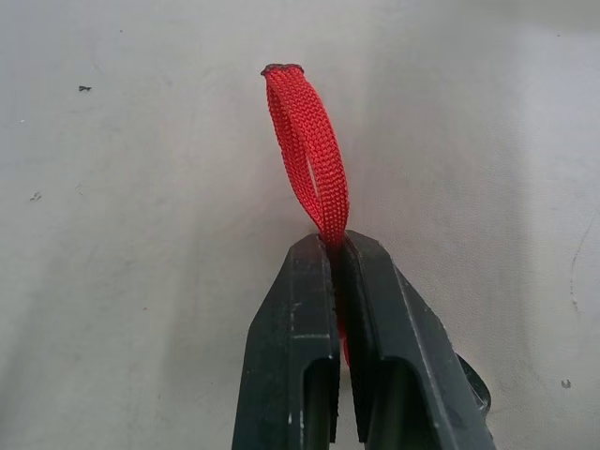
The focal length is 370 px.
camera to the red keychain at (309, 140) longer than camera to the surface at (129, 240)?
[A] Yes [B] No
B
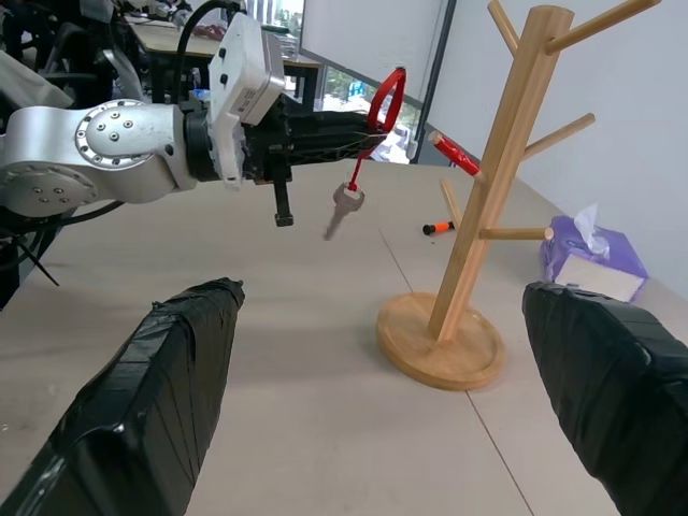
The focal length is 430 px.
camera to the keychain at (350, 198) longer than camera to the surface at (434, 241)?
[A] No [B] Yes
A
